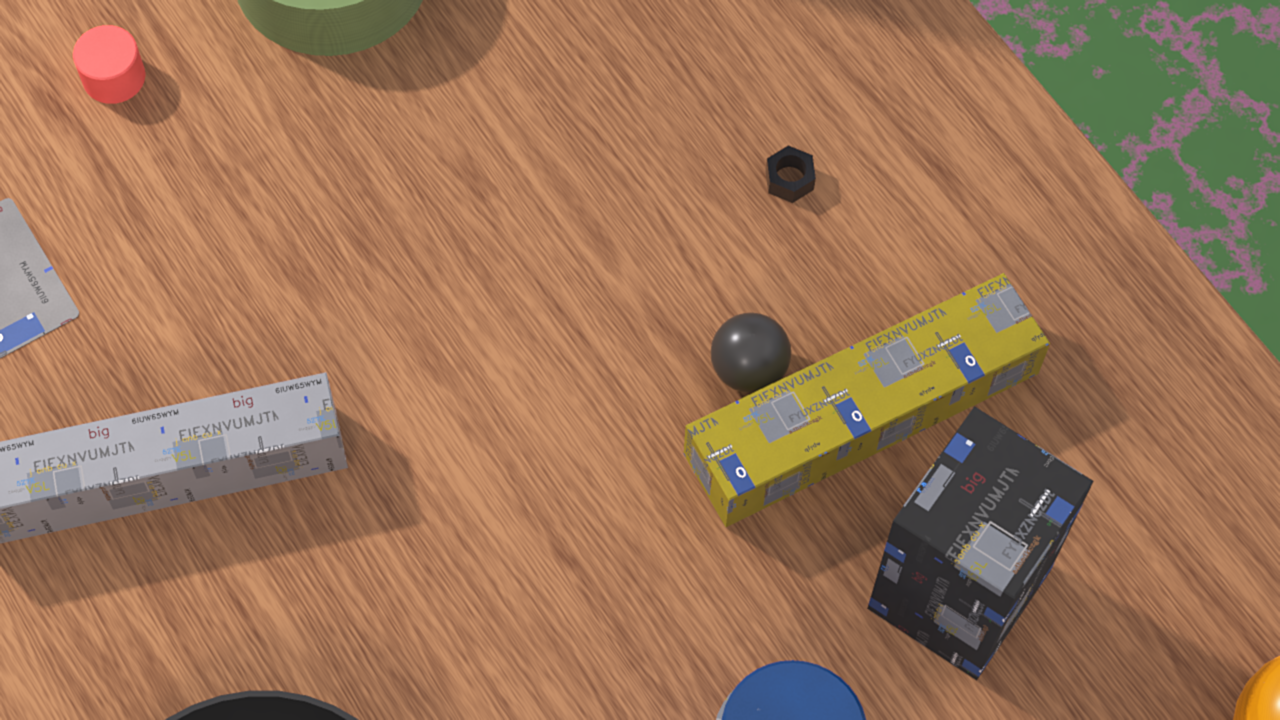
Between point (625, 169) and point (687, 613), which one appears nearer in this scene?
point (687, 613)

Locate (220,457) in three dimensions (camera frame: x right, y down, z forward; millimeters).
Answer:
(-213, 49, 1226)

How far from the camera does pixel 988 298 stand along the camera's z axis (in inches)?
50.17

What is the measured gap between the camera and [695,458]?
4.117ft

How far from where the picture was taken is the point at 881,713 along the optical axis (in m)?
1.220

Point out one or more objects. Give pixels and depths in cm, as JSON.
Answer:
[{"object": "nut", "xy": [793, 161], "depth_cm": 134.6}]

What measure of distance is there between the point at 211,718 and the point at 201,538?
115mm

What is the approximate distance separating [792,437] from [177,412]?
31.5 cm

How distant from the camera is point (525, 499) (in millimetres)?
1266

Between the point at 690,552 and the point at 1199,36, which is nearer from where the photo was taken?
the point at 690,552

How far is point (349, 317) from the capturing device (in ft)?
4.297

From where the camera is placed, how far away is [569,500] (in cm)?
126.6

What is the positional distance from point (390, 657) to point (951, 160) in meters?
0.419

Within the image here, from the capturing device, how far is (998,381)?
50.24 inches

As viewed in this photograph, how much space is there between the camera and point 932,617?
3.920 ft

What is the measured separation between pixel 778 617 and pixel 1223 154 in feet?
3.618

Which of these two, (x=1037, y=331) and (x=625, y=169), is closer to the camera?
(x=1037, y=331)

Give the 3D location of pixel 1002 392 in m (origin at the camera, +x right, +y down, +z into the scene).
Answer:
(0.194, 0.017, 1.295)
